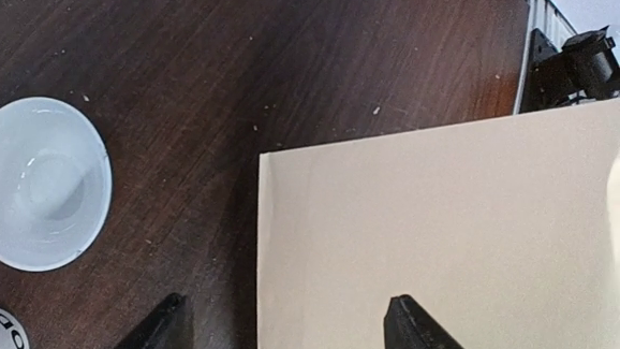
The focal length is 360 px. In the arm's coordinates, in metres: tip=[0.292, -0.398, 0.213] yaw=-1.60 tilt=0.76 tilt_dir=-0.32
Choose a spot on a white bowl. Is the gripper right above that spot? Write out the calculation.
White bowl: at (37, 175)
Going straight down, the gripper lands at: (223, 261)
Offset right in the picture ≈ -0.156 m
Offset up in the picture ≈ 0.055 m
Picture right, in the arm's axes = (cos(yaw), sin(yaw)) = (cos(-1.60), sin(-1.60)) = (-0.029, -1.000)
Picture up, in the arm's axes = (-sin(yaw), cos(yaw)) = (1.000, -0.029)
Move = offset right * picture right + offset up * picture up = -0.156 * (-0.029, -1.000) + 0.055 * (1.000, -0.029) = (0.060, 0.154) m
Goal = tip + move = (0.292, -0.398) + (0.060, 0.154) = (0.352, -0.244) m
Distance to move = sqrt(0.060^2 + 0.154^2) = 0.165 m
Lined up (within 0.02 m)? 0.165 >= 0.02, so no
